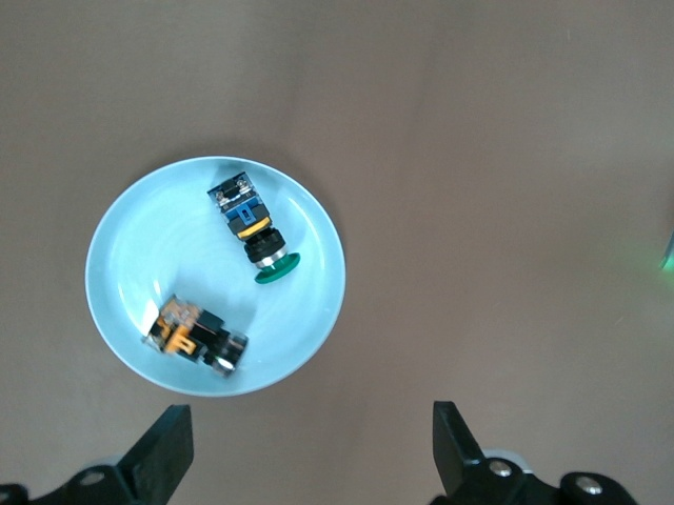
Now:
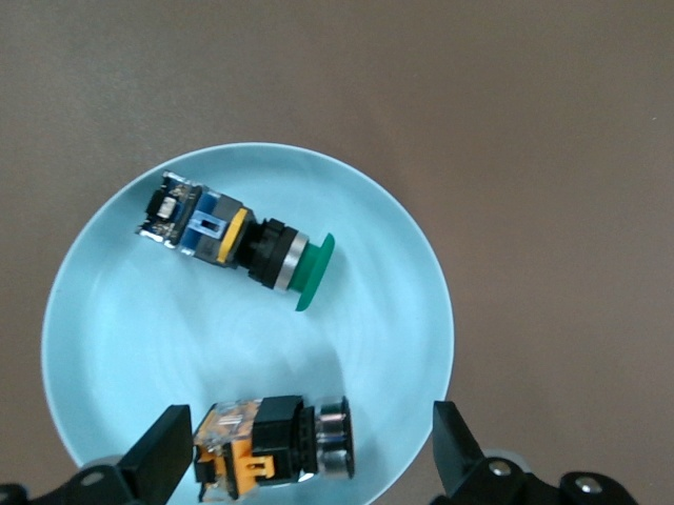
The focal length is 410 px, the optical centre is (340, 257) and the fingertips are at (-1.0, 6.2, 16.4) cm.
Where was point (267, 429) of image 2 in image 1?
[201, 330]
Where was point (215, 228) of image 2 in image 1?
[247, 218]
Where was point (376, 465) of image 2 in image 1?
[237, 378]
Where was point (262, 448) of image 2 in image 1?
[193, 337]
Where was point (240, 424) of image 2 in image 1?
[187, 317]
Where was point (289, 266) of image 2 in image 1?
[267, 261]
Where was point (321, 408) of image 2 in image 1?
[233, 337]
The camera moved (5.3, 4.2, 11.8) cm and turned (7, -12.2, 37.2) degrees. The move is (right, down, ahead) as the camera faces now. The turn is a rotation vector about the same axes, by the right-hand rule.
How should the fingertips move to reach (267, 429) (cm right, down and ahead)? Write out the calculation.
In image 1: (201, 330)
Lens distortion: small
Corrected for the turn = (201, 330) rotated by (-7, 12.2, -37.2) degrees = (371, 420)
Shift in x = 371 - 267 = 104 px
Pixels from centre = 371 - 340 = 31 px
Depth = (focal length · move right - pixels from centre · move ahead) / shift = (410 · 5.3 - 31 · 11.8) / 104 = (2173 - 365.8) / 104 = 1807.2 / 104 = 17.4 cm
Right of the camera = (x - centre x) · depth / focal length = (267 - 340) · 17.4 / 410 = -3.1 cm
Down from the camera = (y - centre y) · depth / focal length = (429 - 257) · 17.4 / 410 = 7.3 cm
Offset = (right, down, depth) - fingertips = (-3.1, 7.3, 17.4) - (-1.0, 6.2, 16.4) = (-2.1, 1.1, 1.0) cm
If I closed now, would that point be between the fingertips? maybe
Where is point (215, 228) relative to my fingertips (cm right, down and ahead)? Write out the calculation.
In image 1: (247, 218)
Lens distortion: small
Corrected for the turn = (247, 218) rotated by (-7, 12.2, -37.2) degrees = (341, 301)
Shift in x = 341 - 215 = 126 px
Pixels from centre = 341 - 340 = 1 px
Depth = (focal length · move right - pixels from centre · move ahead) / shift = (410 · 5.3 - 1 · 11.8) / 126 = (2173 - 11.8) / 126 = 2161.2 / 126 = 17.2 cm
Right of the camera = (x - centre x) · depth / focal length = (215 - 340) · 17.2 / 410 = -5.2 cm
Down from the camera = (y - centre y) · depth / focal length = (228 - 257) · 17.2 / 410 = -1.2 cm
Offset = (right, down, depth) - fingertips = (-5.2, -1.2, 17.2) - (-1.0, 6.2, 16.4) = (-4.2, -7.4, 0.8) cm
If I closed now, would that point be between the fingertips? no
